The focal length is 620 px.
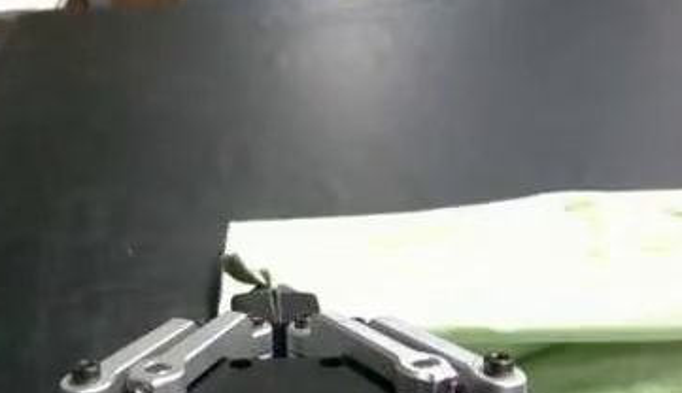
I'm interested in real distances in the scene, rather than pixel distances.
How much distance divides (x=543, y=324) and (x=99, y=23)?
462 millimetres

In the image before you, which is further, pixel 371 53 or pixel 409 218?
pixel 371 53

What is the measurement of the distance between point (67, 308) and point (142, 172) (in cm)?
11.1

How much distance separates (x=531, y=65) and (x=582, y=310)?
26.2 cm

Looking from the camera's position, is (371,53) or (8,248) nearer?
(8,248)

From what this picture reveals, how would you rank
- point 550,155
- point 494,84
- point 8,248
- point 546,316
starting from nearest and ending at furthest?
point 546,316, point 8,248, point 550,155, point 494,84

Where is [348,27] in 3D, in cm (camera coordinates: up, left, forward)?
(14.7, -0.6, 54.0)

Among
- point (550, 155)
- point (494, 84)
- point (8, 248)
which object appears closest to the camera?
point (8, 248)

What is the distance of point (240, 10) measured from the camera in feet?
1.862

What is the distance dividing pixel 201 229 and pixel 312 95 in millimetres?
156

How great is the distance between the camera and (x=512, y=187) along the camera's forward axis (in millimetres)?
377

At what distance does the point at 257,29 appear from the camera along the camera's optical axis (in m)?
0.536

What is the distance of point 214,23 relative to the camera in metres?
0.547

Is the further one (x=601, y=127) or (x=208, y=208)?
(x=601, y=127)

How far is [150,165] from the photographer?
38.3cm

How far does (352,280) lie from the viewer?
29.8 cm

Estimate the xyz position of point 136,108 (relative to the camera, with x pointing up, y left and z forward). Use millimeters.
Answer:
(64, 149, 435)

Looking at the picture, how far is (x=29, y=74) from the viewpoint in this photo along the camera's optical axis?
0.474m

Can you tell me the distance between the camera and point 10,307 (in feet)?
0.953

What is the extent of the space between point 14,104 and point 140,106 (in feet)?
0.330

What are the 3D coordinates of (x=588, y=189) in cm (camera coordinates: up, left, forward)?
(0.5, -13.9, 37.7)

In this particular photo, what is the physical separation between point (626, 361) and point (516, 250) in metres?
0.064

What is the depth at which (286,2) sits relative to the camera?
57.9 cm
